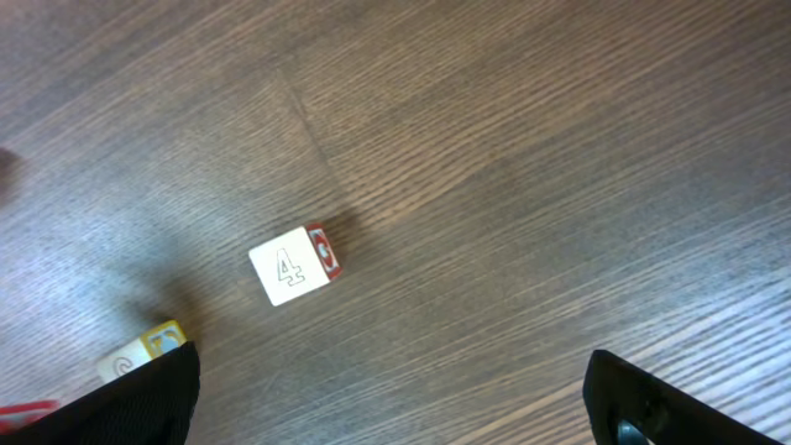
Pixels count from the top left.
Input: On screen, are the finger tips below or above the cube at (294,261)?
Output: below
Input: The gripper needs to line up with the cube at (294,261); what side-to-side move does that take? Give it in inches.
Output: left 1.8 in
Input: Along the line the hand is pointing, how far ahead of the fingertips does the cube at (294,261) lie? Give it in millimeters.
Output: 90 mm
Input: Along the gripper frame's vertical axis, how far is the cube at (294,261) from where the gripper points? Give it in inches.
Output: down 0.9 in
